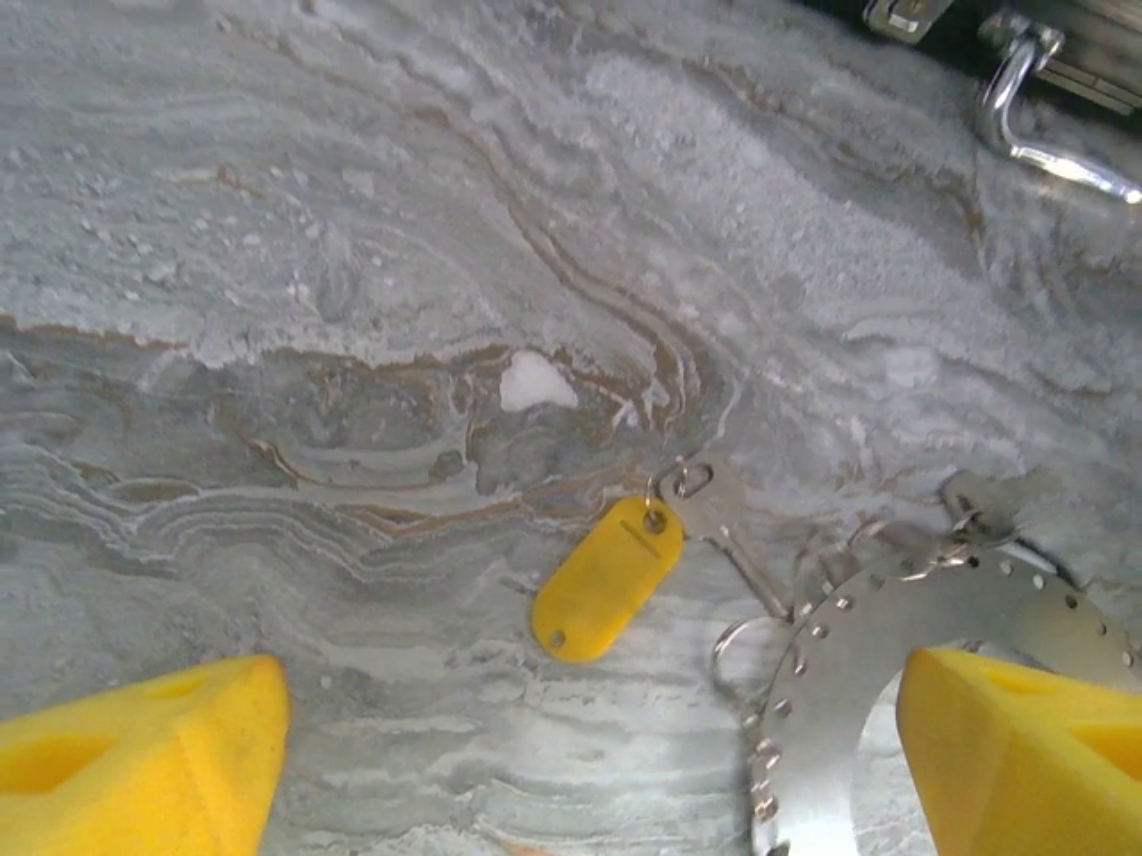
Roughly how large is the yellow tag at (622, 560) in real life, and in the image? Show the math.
Real size ≈ 5.0 cm
Endpoints: (546, 652), (667, 507)
Size in pixels = sqrt((667 - 546)^2 + (652 - 507)^2) = 189 px
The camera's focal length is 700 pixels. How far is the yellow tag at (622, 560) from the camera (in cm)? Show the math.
Depth = focal length * real size / size in pixels = 700 * 5.0 / 189 = 18.5 cm
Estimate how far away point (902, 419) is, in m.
0.227
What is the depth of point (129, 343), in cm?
16.3
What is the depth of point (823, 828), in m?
0.175
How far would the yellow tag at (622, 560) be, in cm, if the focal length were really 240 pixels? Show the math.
Depth = focal length * real size / size in pixels = 240 * 5.0 / 189 = 6.3 cm
